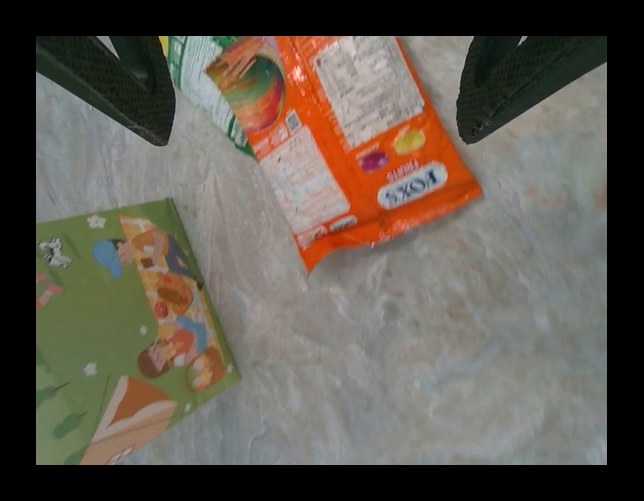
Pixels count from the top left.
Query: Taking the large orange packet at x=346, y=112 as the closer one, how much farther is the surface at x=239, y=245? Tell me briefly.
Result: Looks like 12.0 centimetres.
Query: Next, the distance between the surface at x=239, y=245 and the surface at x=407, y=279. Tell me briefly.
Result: That's roughly 16.1 centimetres.
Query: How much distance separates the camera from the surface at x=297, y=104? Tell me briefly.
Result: Depth: 23.0 centimetres.
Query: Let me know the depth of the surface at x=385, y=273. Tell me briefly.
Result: Roughly 26.2 centimetres from the viewpoint.
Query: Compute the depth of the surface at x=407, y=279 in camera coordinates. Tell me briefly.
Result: 25.4 centimetres from the camera.
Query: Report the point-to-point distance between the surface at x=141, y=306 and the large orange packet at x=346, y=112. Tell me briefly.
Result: Estimated: 23.6 centimetres.
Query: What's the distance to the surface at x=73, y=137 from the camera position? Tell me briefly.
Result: The surface at x=73, y=137 sits about 44.4 centimetres away.
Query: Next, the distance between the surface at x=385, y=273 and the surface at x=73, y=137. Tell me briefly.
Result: It's about 43.1 centimetres.
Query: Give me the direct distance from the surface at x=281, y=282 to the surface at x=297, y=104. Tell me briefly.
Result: That's roughly 15.2 centimetres.
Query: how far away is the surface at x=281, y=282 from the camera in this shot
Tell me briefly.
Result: The surface at x=281, y=282 sits about 31.9 centimetres away.
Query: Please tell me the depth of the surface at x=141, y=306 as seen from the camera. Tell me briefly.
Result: Roughly 31.0 centimetres.
